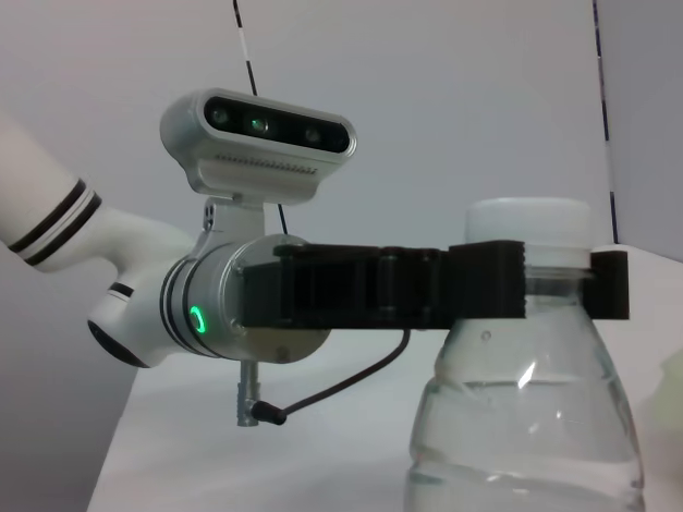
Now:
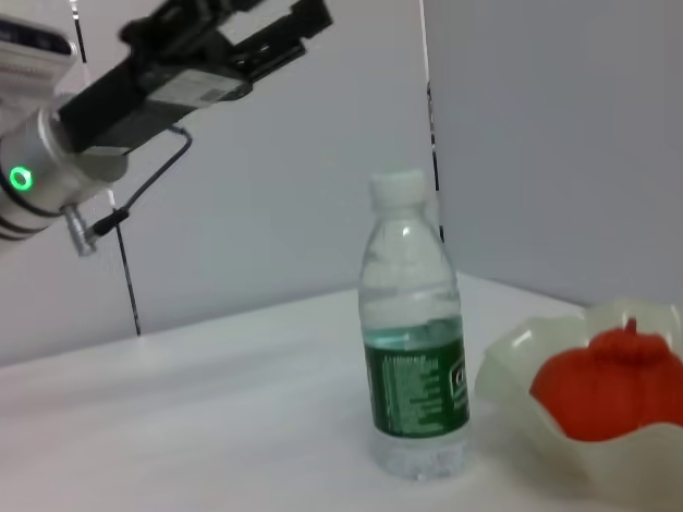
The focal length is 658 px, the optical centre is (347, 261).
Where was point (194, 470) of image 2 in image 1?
[358, 467]
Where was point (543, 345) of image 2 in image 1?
out of view
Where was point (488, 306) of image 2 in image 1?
[667, 291]
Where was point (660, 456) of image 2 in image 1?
out of view
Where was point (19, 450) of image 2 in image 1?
[203, 432]
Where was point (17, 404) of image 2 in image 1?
[201, 384]
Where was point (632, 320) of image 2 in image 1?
out of view
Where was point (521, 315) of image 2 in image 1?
out of view
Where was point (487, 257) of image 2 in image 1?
[666, 233]
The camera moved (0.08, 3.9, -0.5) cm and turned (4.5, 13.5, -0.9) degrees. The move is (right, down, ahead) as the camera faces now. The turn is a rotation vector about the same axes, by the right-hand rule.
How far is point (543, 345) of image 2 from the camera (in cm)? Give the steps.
In image 1: out of view, so can't triangulate
Estimated depth ~ 45.7 cm
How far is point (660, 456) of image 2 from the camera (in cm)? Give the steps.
In image 1: out of view, so can't triangulate
Estimated depth ~ 31.1 cm
